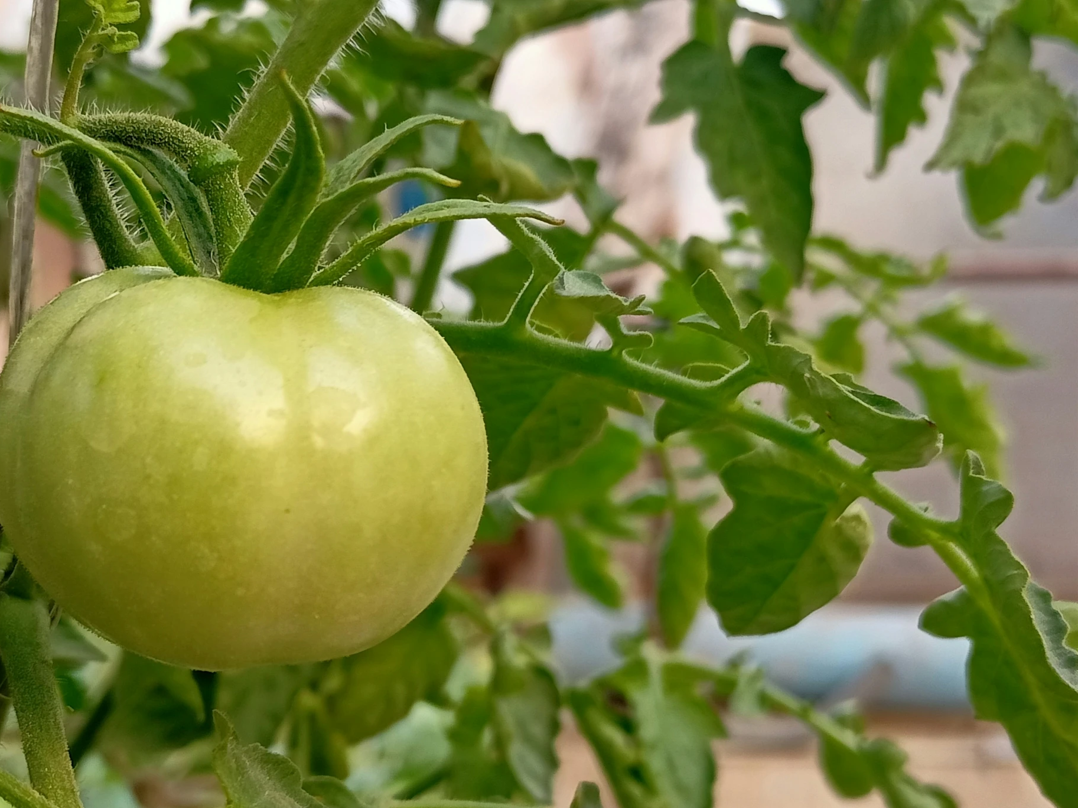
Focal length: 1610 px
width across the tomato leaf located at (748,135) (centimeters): 2.8
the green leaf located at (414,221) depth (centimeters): 20.8
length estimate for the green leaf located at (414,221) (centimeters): 3.3
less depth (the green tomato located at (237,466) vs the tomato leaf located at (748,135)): green tomato
